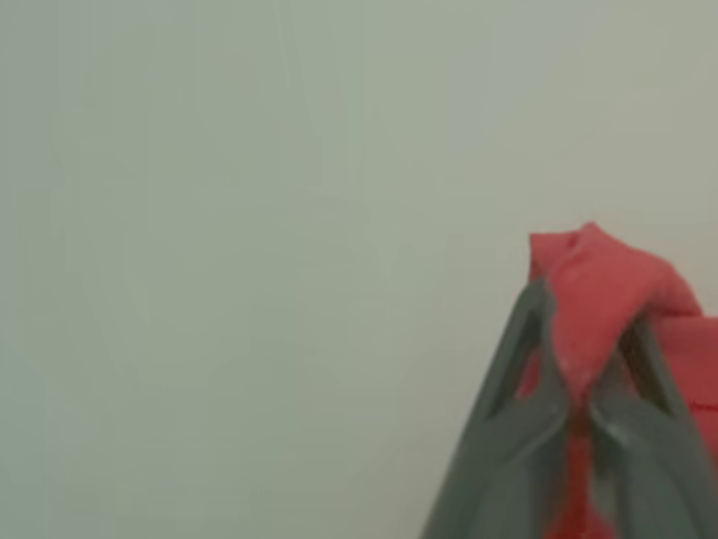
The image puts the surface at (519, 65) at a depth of 0.220 meters.
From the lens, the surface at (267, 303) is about 0.231 meters away.
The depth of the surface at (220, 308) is 0.230 meters.
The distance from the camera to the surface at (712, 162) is 0.241 meters.
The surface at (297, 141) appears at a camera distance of 0.221 meters.
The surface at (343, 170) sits 0.224 meters from the camera.
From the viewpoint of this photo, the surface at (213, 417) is 0.239 meters away.
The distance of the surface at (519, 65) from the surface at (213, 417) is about 0.139 meters.
